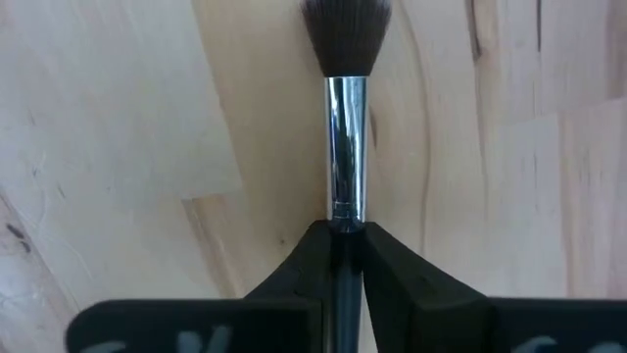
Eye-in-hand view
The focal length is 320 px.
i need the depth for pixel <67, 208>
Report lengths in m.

0.094 m

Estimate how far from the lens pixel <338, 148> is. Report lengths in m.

0.092 m

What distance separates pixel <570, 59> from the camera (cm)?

9.6 cm

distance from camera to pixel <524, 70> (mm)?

96 mm

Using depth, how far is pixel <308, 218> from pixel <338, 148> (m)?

0.025 m

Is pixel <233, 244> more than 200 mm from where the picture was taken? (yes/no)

No

